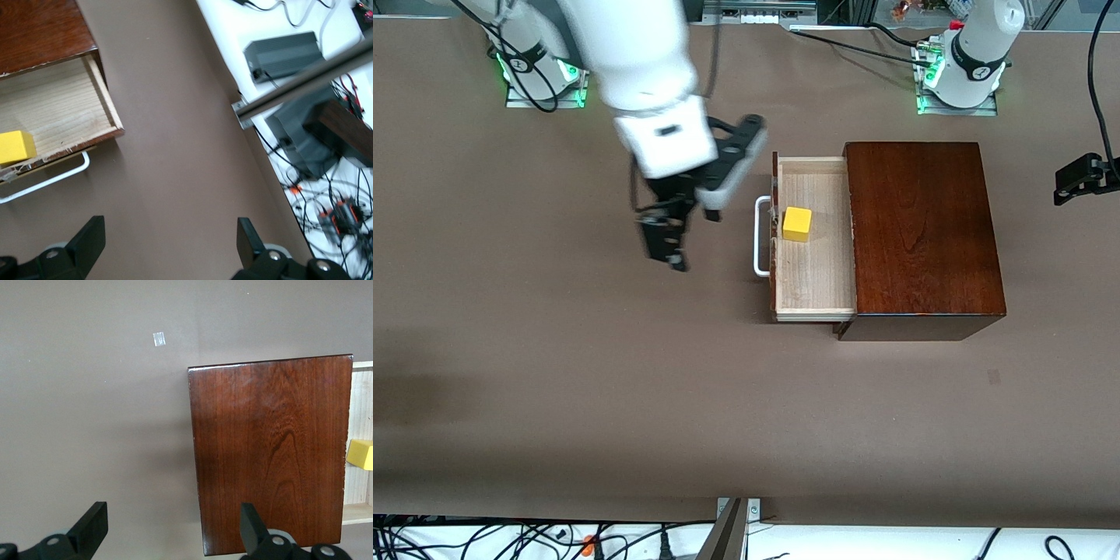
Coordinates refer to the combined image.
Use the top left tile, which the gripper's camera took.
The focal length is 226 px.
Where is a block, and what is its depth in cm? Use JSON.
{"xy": [15, 146], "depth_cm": 37.1}
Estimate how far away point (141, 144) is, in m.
0.60
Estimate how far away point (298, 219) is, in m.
0.68
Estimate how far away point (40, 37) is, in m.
0.37
